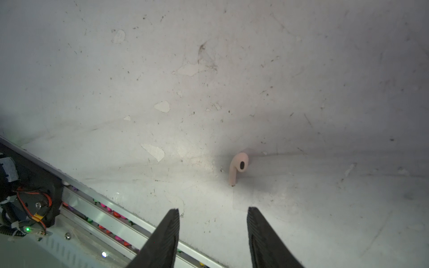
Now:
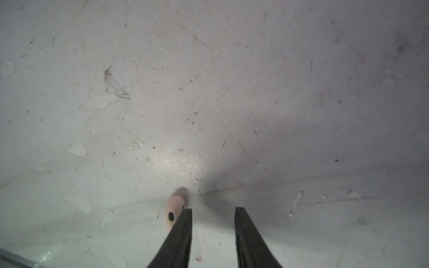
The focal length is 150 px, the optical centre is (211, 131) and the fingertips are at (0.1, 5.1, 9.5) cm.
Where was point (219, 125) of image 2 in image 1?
[290, 99]
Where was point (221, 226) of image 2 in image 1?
[276, 185]
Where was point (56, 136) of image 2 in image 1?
[147, 94]
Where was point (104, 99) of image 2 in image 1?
[194, 68]
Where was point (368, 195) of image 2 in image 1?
[417, 174]
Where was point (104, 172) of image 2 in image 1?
[181, 128]
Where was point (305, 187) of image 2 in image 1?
[358, 160]
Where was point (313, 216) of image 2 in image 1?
[362, 185]
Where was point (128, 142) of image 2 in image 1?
[207, 105]
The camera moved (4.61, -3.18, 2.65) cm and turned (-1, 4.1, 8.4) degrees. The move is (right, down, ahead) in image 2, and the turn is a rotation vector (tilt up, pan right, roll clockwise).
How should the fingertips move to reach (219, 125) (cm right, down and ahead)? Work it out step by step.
In image 1: (290, 99)
Lens distortion: small
With the camera's turn undone = (290, 99) rotated by (1, -4.1, -8.4) degrees = (272, 87)
Parallax in x = 272 - 219 = 53 px
Pixels from centre = 272 - 211 = 61 px
Depth = (focal length · move right - pixels from centre · move ahead) / parallax = (150 · 4.61 - 61 · 2.65) / 53 = (691.5 - 161.65) / 53 = 529.85 / 53 = 10.0 cm
Right of the camera = (x - centre x) · depth / focal length = (219 - 211) · 10.0 / 150 = 0.5 cm
Down from the camera = (y - centre y) · depth / focal length = (125 - 131) · 10.0 / 150 = -0.4 cm
From the fingertips = (right, down, depth) - fingertips = (0.5, -0.4, 10.0) - (0.1, 5.1, 9.5) = (0.4, -5.5, 0.5) cm
Between the fingers? no
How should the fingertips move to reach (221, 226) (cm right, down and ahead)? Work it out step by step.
In image 1: (276, 185)
Lens distortion: small
With the camera's turn undone = (276, 185) rotated by (1, -4.1, -8.4) degrees = (270, 172)
Parallax in y = 172 - 226 = -54 px
Pixels from centre = 172 - 131 = 41 px
Depth = (focal length · move down - pixels from centre · move ahead) / parallax = (150 · (-3.18) - 41 · 2.65) / (-54) = (-477 - 108.65) / (-54) = -585.65 / (-54) = 10.8 cm
Right of the camera ≈ 0.7 cm
Down from the camera ≈ 6.3 cm
From the fingertips = (right, down, depth) - fingertips = (0.7, 6.3, 10.8) - (0.1, 5.1, 9.5) = (0.6, 1.2, 1.3) cm
Between the fingers? no
